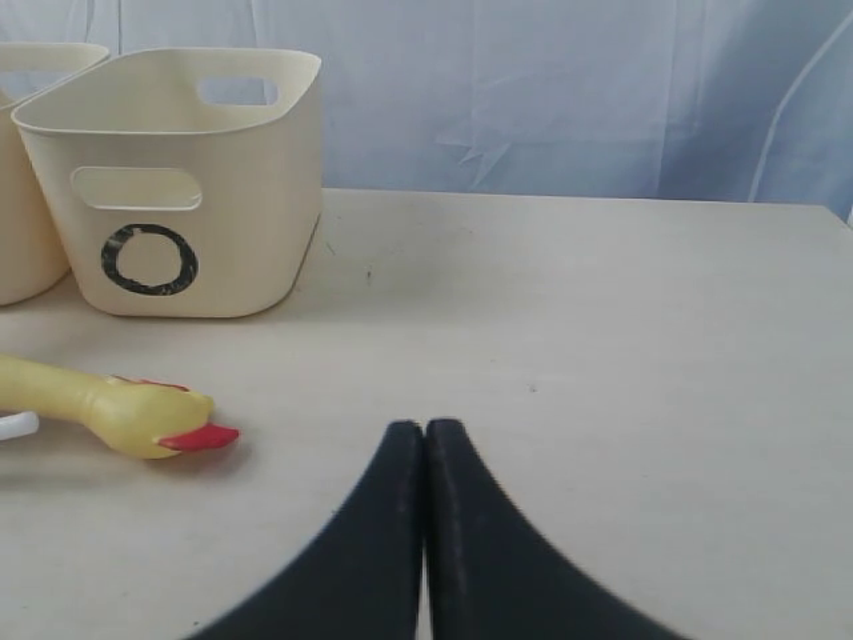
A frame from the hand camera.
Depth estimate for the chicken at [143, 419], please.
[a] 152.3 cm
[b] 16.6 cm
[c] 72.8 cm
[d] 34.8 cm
[d] 34.8 cm

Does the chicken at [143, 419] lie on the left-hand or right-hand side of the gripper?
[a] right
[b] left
[b] left

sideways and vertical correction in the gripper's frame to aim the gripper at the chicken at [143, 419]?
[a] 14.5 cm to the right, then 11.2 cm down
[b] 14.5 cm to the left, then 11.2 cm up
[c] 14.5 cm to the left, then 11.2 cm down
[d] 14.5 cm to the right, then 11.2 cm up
[c] 14.5 cm to the left, then 11.2 cm down

